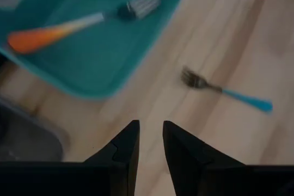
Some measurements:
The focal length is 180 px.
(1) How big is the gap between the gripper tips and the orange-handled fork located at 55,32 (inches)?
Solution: about 6.6 in
